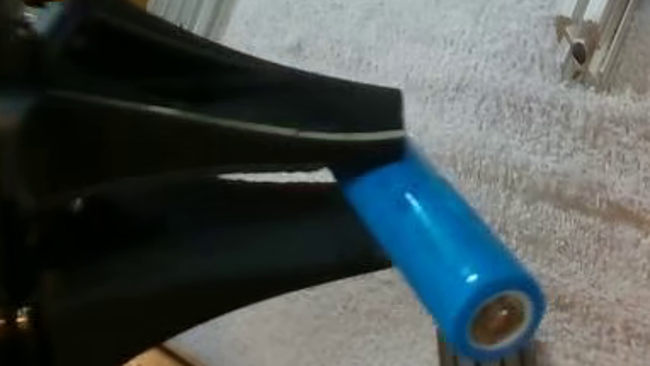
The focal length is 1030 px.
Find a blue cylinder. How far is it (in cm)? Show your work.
Position in the image: (485, 303)
Endpoints: (405, 276), (482, 222)
Size in pixels = √((482 − 405)² + (276 − 222)²) = 94 px
True size ≈ 1.7 cm
Distance = focal length × true size / size in pixels = 1030 × 1.7 / 94 = 18.6 cm
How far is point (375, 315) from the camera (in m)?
0.528
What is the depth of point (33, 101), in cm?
18.4
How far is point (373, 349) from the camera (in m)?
0.522
